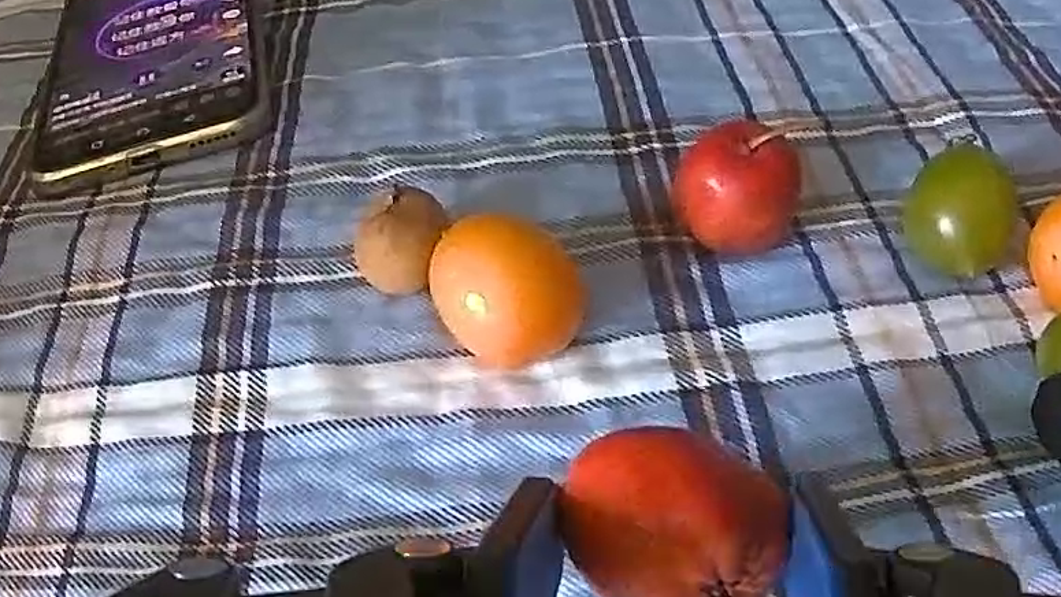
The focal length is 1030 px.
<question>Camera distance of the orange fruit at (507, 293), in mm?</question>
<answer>205</answer>
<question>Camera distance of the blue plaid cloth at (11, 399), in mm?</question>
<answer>207</answer>
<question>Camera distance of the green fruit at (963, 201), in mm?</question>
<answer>229</answer>
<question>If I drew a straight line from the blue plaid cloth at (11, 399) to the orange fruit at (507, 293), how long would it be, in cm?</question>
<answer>12.8</answer>
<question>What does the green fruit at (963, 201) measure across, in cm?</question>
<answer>2.7</answer>
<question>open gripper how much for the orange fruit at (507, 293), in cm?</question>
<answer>3.4</answer>
